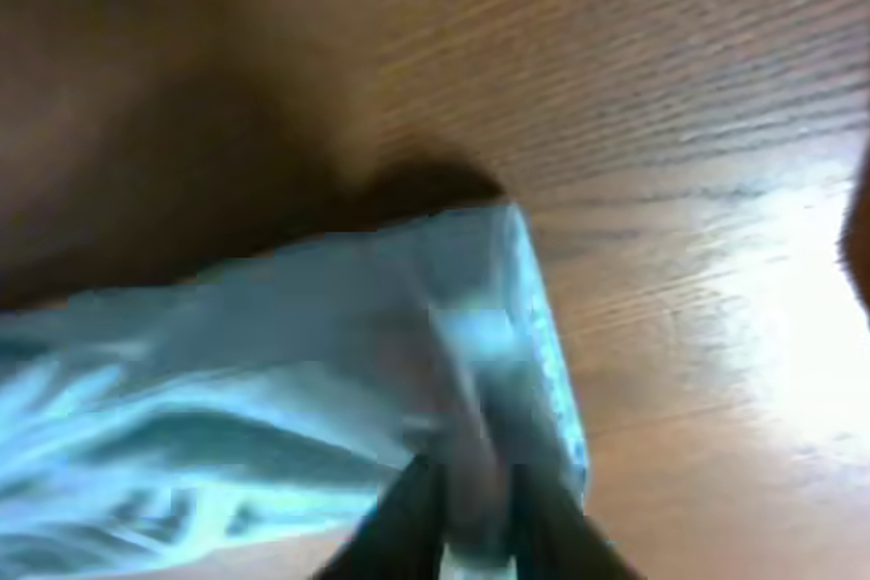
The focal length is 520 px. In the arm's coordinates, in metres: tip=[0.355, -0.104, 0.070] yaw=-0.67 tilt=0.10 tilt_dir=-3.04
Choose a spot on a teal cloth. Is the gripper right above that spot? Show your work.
Teal cloth: at (202, 411)
Going straight down, the gripper lands at: (494, 277)
Error right in the image ≈ -0.100 m
Error up in the image ≈ -0.048 m
Image right, in the arm's axes = (cos(yaw), sin(yaw)) = (cos(-0.67), sin(-0.67)) = (0.784, -0.621)
Image up, in the arm's axes = (-sin(yaw), cos(yaw)) = (0.621, 0.784)
Move = error right × image right + error up × image up = -0.100 × (0.784, -0.621) + (-0.048) × (0.621, 0.784) = (-0.108, 0.024) m
Target = tip + move = (0.355, -0.104) + (-0.108, 0.024) = (0.247, -0.080) m
Length of the move = √((-0.108)² + 0.024²) = 0.111 m
Lined up (within 0.02 m)? 0.111 ≥ 0.02, so no
